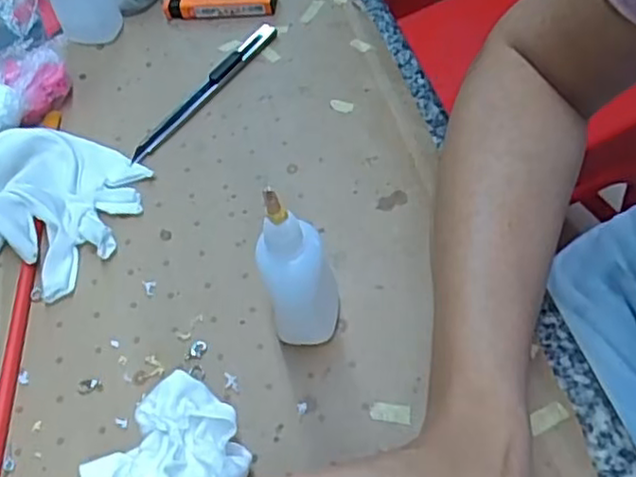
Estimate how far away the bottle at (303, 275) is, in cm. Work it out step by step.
Opposite edges: (269, 187), (314, 345)
Physical span ≈ 7.1 cm
Apparent span = sqrt((314 - 269)^2 + (345 - 187)^2) = 164 px
Focal length ≈ 690 px
Distance from the camera = focal length * physical span / apparent span = 690 * 7.1 / 164 = 29.9 cm
